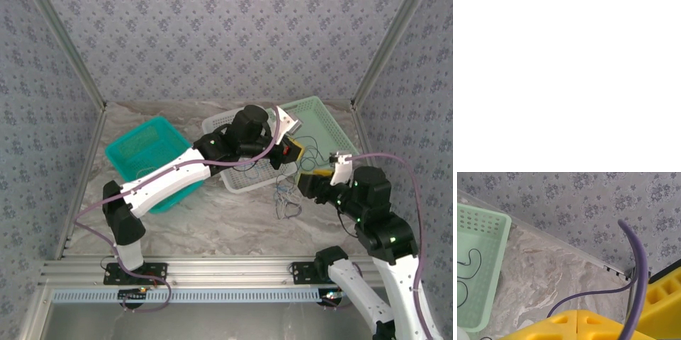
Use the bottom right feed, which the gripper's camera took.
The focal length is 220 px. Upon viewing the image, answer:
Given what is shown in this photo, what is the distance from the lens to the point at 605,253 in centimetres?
64.9

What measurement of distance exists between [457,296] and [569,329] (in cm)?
40.8

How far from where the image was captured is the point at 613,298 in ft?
1.776

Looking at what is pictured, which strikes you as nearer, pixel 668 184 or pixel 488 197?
pixel 668 184

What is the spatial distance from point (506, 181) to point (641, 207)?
36.3 cm

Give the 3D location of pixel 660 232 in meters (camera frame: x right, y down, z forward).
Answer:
(0.233, -0.060, 0.542)

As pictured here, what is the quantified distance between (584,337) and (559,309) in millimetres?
420

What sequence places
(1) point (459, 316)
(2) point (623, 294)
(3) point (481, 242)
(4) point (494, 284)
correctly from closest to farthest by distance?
(4) point (494, 284), (1) point (459, 316), (3) point (481, 242), (2) point (623, 294)

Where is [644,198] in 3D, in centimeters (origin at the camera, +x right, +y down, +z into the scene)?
(17.6, -13.3, 49.4)

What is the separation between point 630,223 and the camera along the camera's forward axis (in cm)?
55.2

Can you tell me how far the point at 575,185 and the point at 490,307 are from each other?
0.339 meters

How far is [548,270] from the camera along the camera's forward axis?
0.527 metres

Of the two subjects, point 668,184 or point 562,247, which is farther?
point 562,247

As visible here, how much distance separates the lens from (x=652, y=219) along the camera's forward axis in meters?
0.525

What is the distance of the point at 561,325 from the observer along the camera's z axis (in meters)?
0.077

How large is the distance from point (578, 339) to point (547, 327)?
1.3 cm

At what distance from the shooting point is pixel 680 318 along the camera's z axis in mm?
145

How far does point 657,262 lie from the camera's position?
24.17 inches

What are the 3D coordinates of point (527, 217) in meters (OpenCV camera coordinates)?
(-0.125, -0.115, 0.646)

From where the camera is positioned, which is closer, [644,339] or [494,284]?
[644,339]

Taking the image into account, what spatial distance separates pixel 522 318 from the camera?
0.440 metres

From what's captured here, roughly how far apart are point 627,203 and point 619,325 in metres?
0.480

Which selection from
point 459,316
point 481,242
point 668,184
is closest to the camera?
point 459,316
